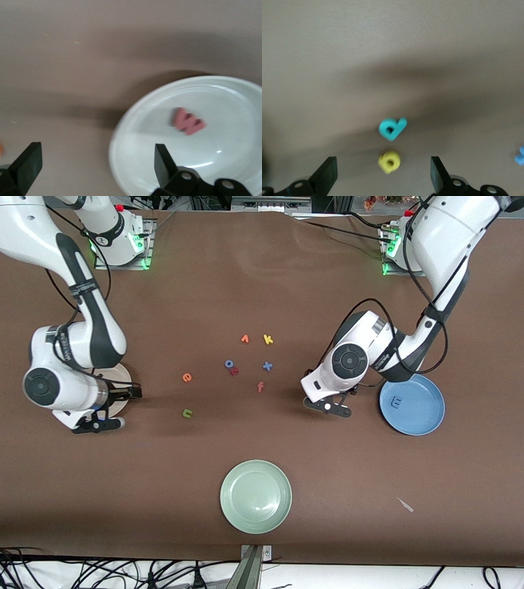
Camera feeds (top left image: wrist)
Input: How much more forward travel do the fingers need to be level with the beige plate at x=230, y=92? Reply in plain English.
Output: The beige plate at x=230, y=92 is 4.3 cm ahead.
Input: Which way in the onboard image, up or down, gets the tool pointing at the beige plate at x=230, y=92? Reply in plain English.
Output: Direction: up.
Input: The beige plate at x=230, y=92, left or right of the fingertips, and how much? Reply in plain English.
Output: 13.7 cm right, roughly.
